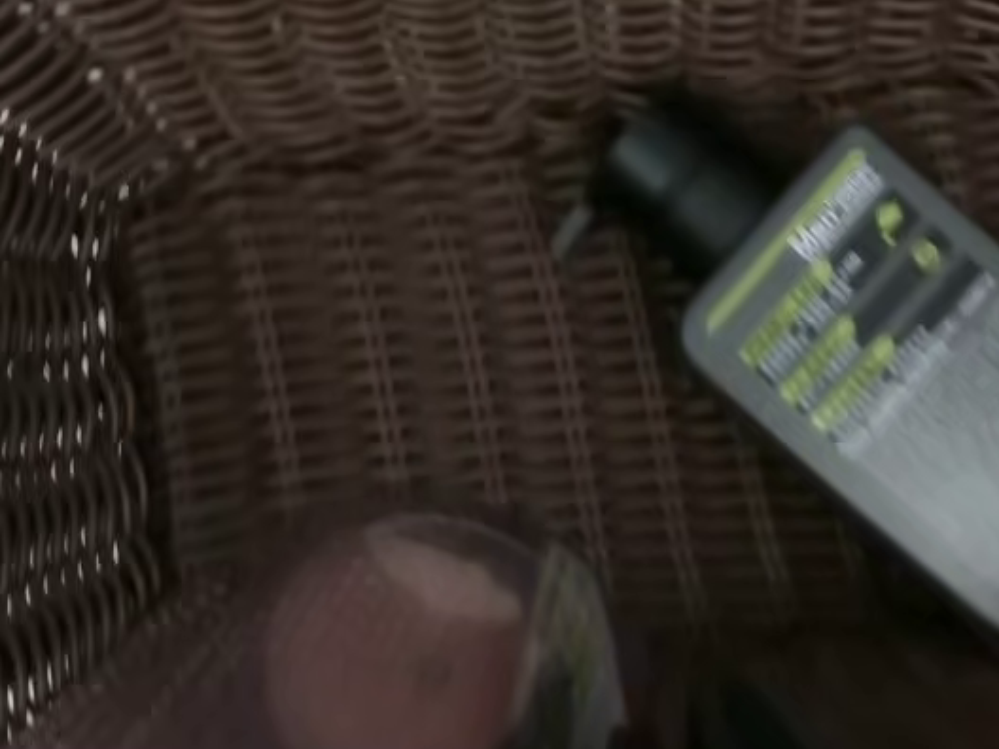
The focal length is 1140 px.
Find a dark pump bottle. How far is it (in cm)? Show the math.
Position in the image: (859, 318)
Endpoints: (780, 443), (973, 222)
Size in the image = sqrt((973 - 780)**2 + (443 - 222)**2) = 293 px
Actual size ~ 6.0 cm
Distance = focal length * actual size / size in the image = 1140 * 6.0 / 293 = 23.3 cm
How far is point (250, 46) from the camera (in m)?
0.24
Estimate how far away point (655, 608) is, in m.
0.27
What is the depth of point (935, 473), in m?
0.23
